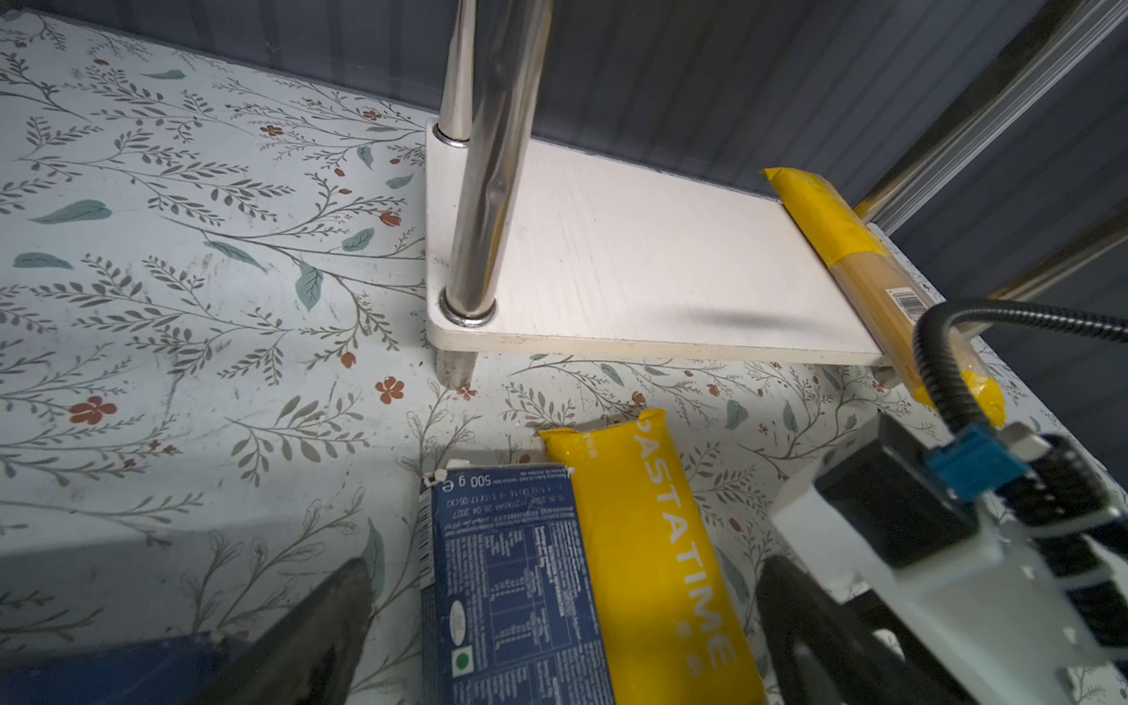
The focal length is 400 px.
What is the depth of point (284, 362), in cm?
22.7
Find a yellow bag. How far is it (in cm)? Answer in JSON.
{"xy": [679, 654], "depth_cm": 18.5}
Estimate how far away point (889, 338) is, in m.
0.320
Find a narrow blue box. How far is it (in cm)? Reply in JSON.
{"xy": [511, 623], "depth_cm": 16.5}
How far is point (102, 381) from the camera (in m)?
0.192
